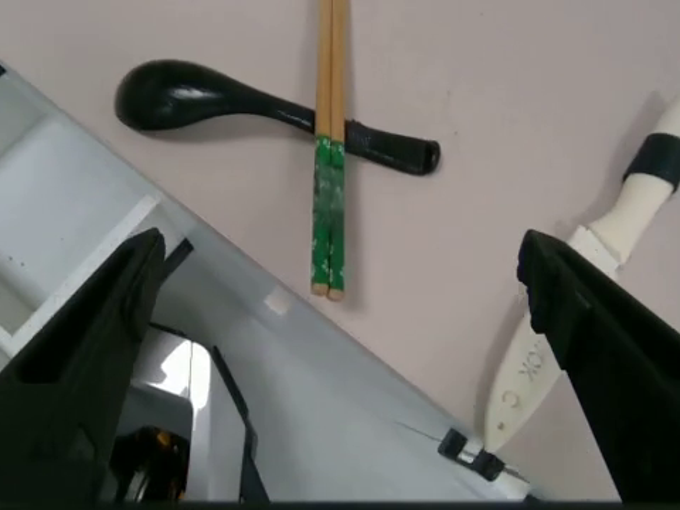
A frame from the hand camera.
Query: Guess how far point column 278, row 190 is from the lens. (Unit: m) Number only.
Result: 0.232
Query: In this picture, how far from the camera is point column 10, row 218, in m? Number only.
Result: 0.623
Query: What distance separates point column 632, row 468 from the camera, in m? Number only.
Result: 0.084
